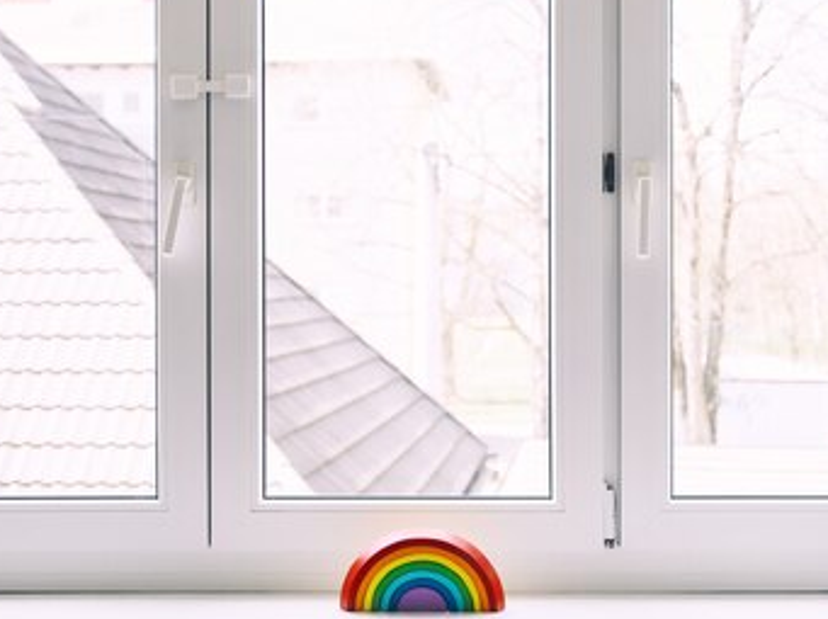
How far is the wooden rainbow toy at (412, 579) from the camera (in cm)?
184.1
